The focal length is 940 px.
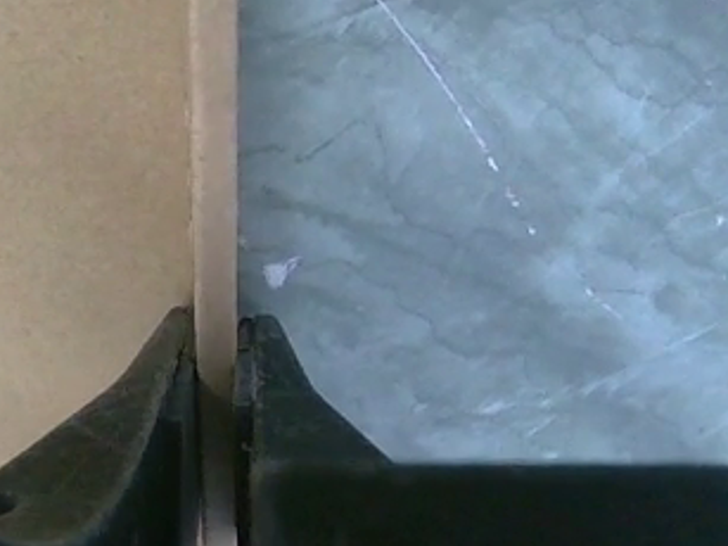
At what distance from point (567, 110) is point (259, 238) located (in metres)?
0.050

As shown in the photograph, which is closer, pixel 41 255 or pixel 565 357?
pixel 41 255

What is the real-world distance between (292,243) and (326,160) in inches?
0.59

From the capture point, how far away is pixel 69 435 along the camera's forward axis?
9.5cm

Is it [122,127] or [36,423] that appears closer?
[122,127]

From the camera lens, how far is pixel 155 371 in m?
0.117

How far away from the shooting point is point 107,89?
126 millimetres

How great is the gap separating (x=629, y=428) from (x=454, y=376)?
0.036 metres

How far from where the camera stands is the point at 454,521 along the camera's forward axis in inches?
1.36

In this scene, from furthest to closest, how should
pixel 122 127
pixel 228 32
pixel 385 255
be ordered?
pixel 385 255
pixel 122 127
pixel 228 32

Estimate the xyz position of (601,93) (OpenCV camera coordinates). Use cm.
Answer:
(3.5, -2.6, 14.0)

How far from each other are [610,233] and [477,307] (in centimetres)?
2.4

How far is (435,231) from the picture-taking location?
5.87 inches

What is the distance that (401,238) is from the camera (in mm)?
149

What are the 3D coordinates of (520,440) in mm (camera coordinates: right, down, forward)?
(28, 30, 174)

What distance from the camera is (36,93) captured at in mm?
125

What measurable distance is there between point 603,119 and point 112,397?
8.3 cm

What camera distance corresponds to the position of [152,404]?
10.5 centimetres

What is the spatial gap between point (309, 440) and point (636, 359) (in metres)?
0.090

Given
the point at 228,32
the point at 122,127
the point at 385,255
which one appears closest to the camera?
the point at 228,32

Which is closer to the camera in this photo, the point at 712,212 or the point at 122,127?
the point at 122,127

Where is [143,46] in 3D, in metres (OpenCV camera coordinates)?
(-0.030, -0.031, 0.124)

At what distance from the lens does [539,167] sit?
145 mm
